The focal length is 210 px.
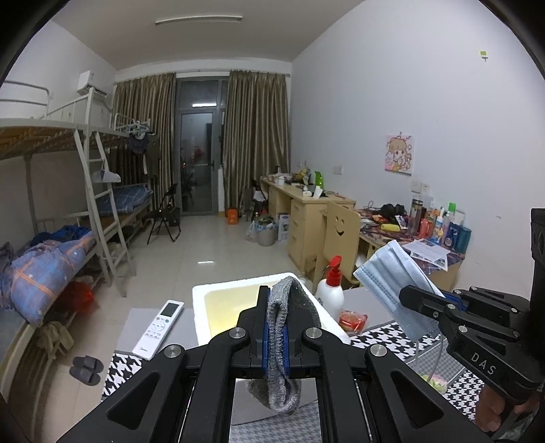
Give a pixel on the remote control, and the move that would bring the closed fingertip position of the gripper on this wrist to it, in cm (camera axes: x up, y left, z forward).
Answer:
(158, 329), offset (-16.4, 24.8, 24.0)

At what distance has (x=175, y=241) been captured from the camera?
263.2 cm

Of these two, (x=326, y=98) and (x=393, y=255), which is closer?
(x=393, y=255)

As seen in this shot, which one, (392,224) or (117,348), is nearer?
(117,348)

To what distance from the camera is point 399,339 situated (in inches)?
15.23

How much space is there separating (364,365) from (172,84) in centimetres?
414.1

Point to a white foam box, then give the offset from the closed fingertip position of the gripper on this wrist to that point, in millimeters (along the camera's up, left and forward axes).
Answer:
[204, 307], offset (-62, 95, 136)

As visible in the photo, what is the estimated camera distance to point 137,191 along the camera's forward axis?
2.756m

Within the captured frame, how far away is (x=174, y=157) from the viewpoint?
324.8 centimetres

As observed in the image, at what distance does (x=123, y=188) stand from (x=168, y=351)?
3.673m

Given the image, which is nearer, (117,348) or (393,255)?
(393,255)

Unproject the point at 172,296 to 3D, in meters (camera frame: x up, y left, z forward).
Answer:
(-0.508, 0.867, 1.584)

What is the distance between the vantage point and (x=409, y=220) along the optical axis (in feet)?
3.792

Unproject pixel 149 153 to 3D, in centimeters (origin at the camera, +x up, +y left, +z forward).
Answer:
(128.9, 192.5, 263.4)

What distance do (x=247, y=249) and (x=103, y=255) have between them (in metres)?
1.649

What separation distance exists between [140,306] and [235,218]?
219.7 centimetres

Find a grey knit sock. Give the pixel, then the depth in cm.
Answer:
[275,340], 8.3 cm

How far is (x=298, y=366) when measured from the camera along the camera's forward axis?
6.4 cm

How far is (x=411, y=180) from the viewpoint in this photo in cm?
125.9

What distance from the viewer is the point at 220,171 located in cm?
358.5
